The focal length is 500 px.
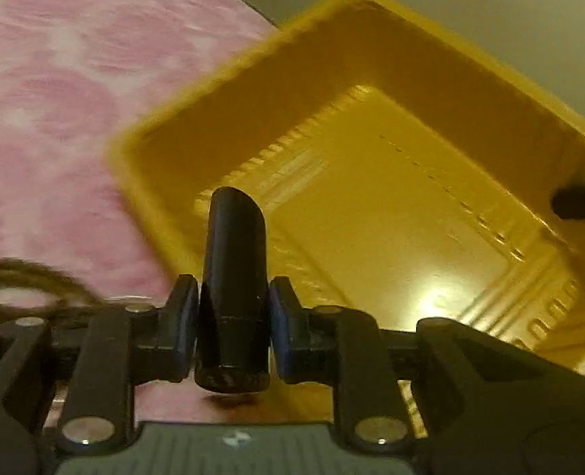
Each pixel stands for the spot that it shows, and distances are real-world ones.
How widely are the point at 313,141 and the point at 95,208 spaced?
14.9 cm

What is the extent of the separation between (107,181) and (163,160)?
0.054 m

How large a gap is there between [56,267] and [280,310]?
0.625 feet

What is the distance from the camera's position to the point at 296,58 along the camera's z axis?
0.985 ft

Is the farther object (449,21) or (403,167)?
(449,21)

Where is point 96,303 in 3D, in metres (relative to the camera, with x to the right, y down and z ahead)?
(-0.100, 0.036, 0.244)

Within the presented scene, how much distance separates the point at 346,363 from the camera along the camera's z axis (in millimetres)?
84

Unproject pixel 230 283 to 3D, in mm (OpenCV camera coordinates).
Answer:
(-17, 12, 134)

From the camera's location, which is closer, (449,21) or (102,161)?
(102,161)

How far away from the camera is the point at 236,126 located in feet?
0.995

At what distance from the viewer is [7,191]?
280 mm

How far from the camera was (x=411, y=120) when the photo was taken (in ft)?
1.075

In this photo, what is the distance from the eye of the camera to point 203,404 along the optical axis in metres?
0.231

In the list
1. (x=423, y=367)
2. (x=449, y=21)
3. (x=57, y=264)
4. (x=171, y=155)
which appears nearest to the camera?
(x=423, y=367)

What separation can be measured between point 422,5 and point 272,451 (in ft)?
4.745

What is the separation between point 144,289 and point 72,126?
154 mm

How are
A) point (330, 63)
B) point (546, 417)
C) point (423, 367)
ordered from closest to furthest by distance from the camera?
point (546, 417) → point (423, 367) → point (330, 63)

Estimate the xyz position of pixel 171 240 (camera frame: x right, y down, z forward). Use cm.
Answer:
(-5.8, 0.2, 23.5)

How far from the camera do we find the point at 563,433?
60mm

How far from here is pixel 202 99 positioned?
281 mm

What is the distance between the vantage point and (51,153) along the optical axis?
0.314m

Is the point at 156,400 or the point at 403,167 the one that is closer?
the point at 156,400

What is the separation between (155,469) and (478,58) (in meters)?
0.272
